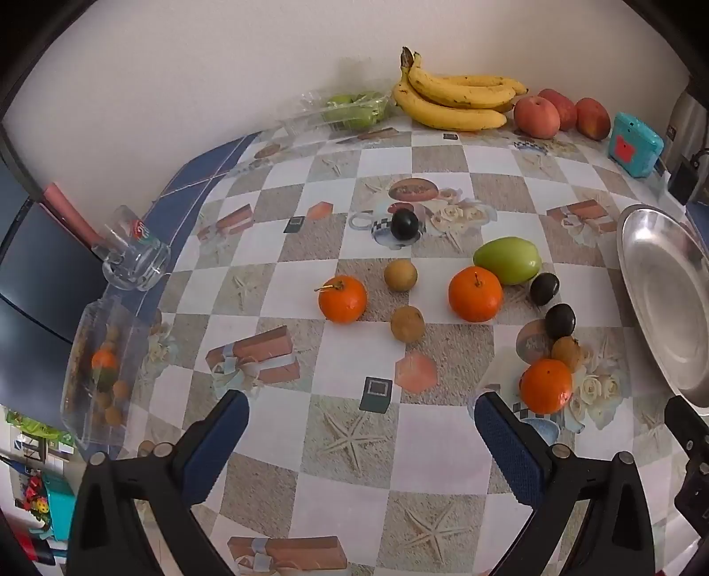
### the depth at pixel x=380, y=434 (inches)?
It's about 6.8 in away.

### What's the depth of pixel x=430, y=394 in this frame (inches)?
It's 6.9 in away.

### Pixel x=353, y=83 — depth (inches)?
It's 14.7 in away.

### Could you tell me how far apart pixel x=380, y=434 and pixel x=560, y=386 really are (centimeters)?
About 12.4 cm apart.

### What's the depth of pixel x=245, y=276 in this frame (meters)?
It's roughly 0.269 m from the lens.

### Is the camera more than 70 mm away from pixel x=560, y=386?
Yes

